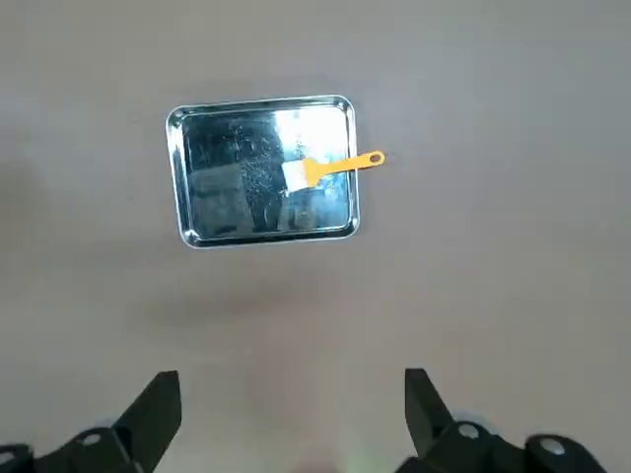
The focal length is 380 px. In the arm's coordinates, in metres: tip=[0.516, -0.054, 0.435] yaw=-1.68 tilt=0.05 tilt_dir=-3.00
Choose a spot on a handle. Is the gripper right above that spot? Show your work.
Handle: pixel (376, 158)
Spot straight below the gripper: (308, 228)
Gap right in the image: about 0.098 m
Gap up in the image: about 0.103 m
Image right, in the arm's axes = (cos(yaw), sin(yaw)) = (cos(-1.68), sin(-1.68)) = (-0.109, -0.994)
Image up, in the arm's axes = (-sin(yaw), cos(yaw)) = (0.994, -0.109)
Move = gap right * image right + gap up * image up = 0.098 * (-0.109, -0.994) + 0.103 * (0.994, -0.109) = (0.092, -0.109) m
New position = tip + move = (0.516, -0.054) + (0.092, -0.109) = (0.608, -0.163) m
Distance to move = sqrt(0.092^2 + (-0.109)^2) = 0.143 m
Lined up (within 0.02 m)? 0.143 >= 0.02, so no
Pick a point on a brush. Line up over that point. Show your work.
Brush: pixel (303, 172)
Spot straight below the gripper: (308, 228)
Gap right in the image: about -0.007 m
Gap up in the image: about 0.083 m
Image right, in the arm's axes = (cos(yaw), sin(yaw)) = (cos(-1.68), sin(-1.68)) = (-0.109, -0.994)
Image up, in the arm's axes = (-sin(yaw), cos(yaw)) = (0.994, -0.109)
Move = gap right * image right + gap up * image up = -0.007 * (-0.109, -0.994) + 0.083 * (0.994, -0.109) = (0.083, -0.002) m
New position = tip + move = (0.516, -0.054) + (0.083, -0.002) = (0.599, -0.056) m
Distance to move = sqrt(0.083^2 + (-0.002)^2) = 0.083 m
Lined up before the move (within 0.02 m)? 0.083 >= 0.02, so no
